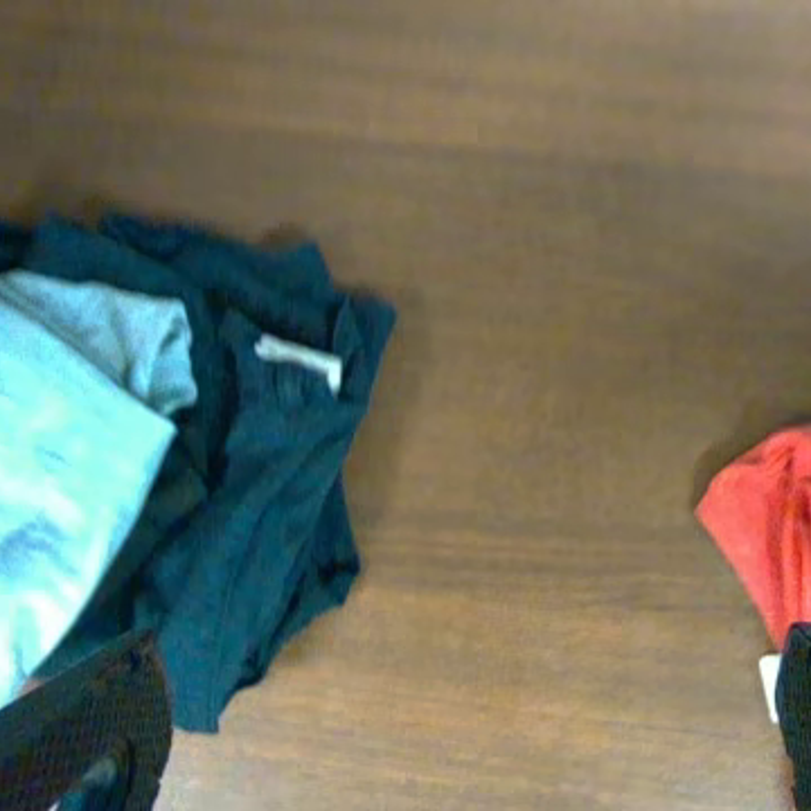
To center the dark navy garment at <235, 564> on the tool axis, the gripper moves 11.6 centimeters left and 14.8 centimeters down.
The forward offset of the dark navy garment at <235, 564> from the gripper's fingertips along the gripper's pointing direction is 20.8 centimeters.
